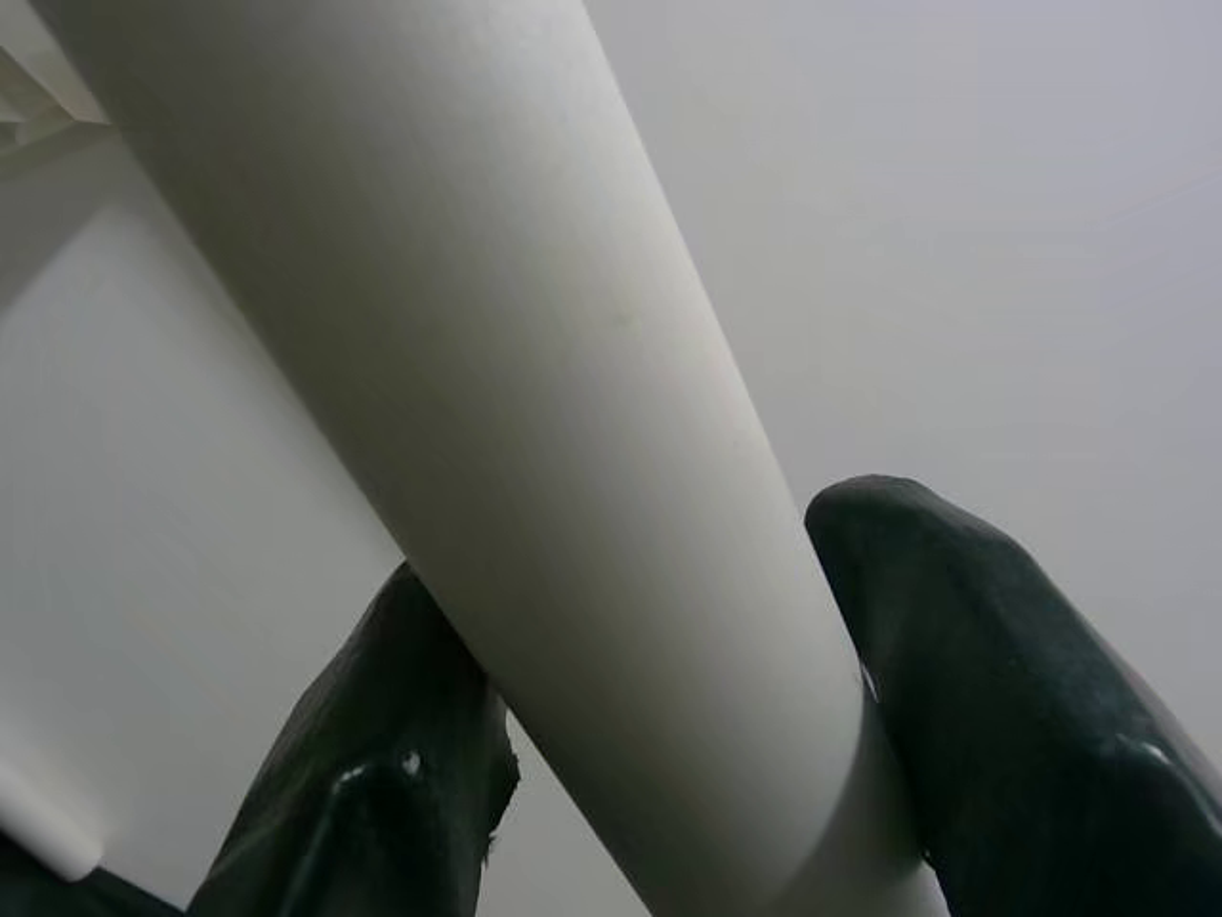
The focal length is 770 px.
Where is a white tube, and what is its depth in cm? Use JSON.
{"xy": [417, 190], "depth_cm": 5.4}
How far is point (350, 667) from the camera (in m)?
0.063
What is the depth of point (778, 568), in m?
0.066
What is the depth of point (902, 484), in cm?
8.2
